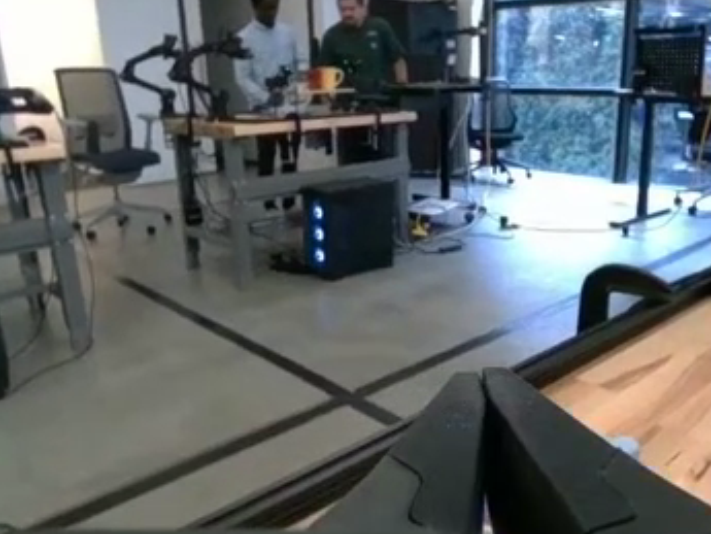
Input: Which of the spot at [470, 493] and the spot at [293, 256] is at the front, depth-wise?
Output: The spot at [470, 493].
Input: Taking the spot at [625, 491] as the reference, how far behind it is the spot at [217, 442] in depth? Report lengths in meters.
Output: Roughly 2.00 m.
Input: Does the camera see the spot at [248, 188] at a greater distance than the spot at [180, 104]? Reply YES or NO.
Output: NO.
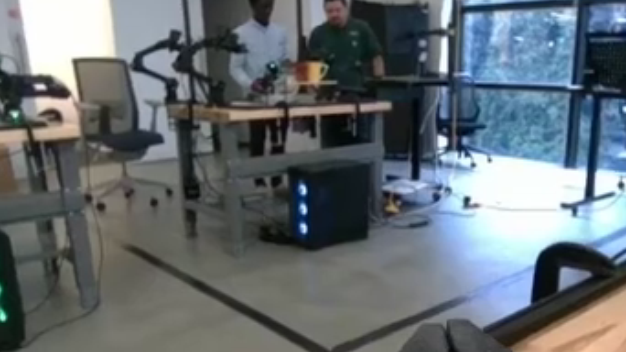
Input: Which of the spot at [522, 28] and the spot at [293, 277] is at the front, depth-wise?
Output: The spot at [293, 277].
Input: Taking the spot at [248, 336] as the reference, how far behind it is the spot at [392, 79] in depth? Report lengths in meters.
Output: Roughly 1.62 m.
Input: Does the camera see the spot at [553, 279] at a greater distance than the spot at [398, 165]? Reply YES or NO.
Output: NO.
